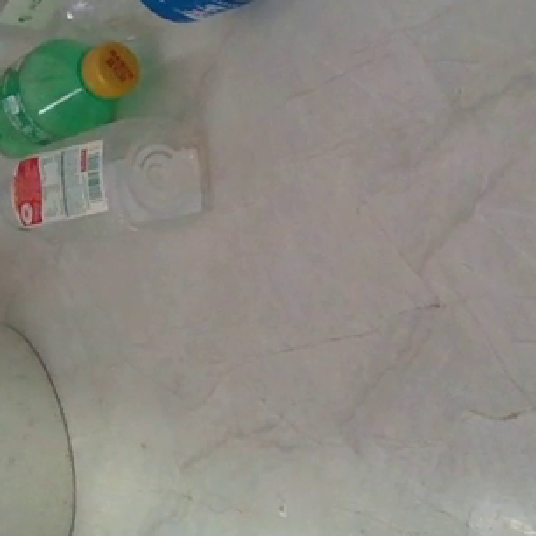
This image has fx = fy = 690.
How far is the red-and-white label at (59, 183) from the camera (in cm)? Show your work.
Actual size ≈ 4.0 cm
Endpoints: (52, 152), (67, 217)
Apparent size = √((67 − 52)² + (217 − 152)²) = 67 px
Depth = focal length × actual size ÷ apparent size = 690 × 4.0 ÷ 67 = 41.2 cm
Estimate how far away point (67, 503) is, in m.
0.553
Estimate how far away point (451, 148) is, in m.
0.281
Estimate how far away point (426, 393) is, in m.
0.301
